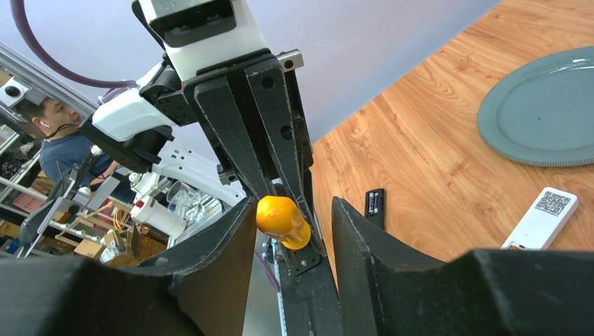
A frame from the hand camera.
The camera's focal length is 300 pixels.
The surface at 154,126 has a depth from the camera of 40.5 centimeters.
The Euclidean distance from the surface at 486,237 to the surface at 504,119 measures 20.6 centimeters.
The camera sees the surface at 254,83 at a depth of 17.4 centimeters.
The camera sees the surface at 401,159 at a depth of 60.3 centimeters.
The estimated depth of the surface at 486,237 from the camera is 42.4 centimeters.
